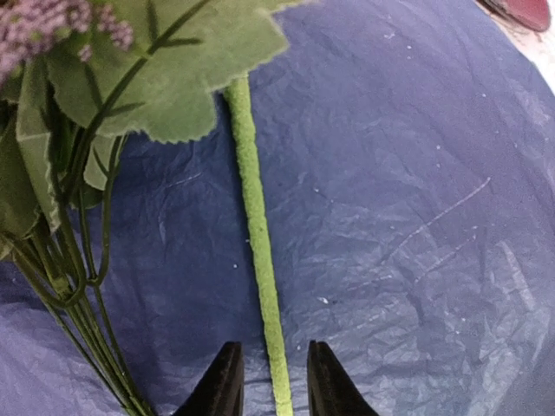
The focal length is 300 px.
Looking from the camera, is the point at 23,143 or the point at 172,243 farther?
the point at 172,243

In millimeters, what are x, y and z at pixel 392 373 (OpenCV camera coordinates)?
(55, 79, 116)

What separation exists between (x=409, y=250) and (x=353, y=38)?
100 millimetres

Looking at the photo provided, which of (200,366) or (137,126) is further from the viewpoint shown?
(200,366)

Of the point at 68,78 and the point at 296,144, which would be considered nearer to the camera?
the point at 68,78

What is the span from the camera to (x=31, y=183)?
0.050 metres

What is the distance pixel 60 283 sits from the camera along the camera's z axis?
0.212ft

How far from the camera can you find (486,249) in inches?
4.99

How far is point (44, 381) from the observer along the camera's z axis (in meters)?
0.078

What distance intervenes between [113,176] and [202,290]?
5.2 centimetres

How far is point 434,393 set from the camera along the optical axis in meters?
0.119

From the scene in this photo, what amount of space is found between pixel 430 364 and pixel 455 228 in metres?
0.070

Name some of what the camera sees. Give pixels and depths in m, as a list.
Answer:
- blue paper [417, 217]: 0.121 m

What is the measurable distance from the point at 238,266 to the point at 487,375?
16.2 cm

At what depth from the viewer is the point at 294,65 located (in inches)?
4.48

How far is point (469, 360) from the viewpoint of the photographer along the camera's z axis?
0.123 metres

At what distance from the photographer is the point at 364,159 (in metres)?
0.118

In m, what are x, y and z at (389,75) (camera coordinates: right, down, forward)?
(0.053, -0.059, 0.121)
